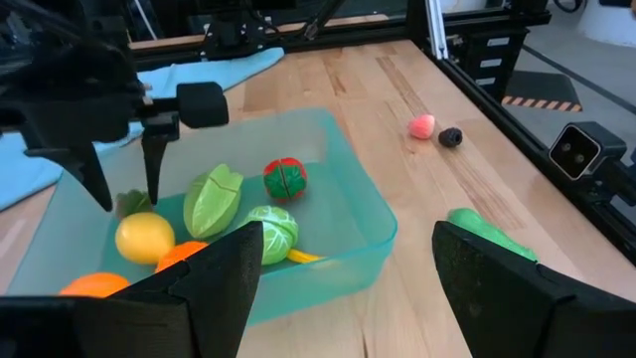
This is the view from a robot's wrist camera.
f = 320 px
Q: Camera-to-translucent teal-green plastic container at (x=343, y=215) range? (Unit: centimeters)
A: 31.3
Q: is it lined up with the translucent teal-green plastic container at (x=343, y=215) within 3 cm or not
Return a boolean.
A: false
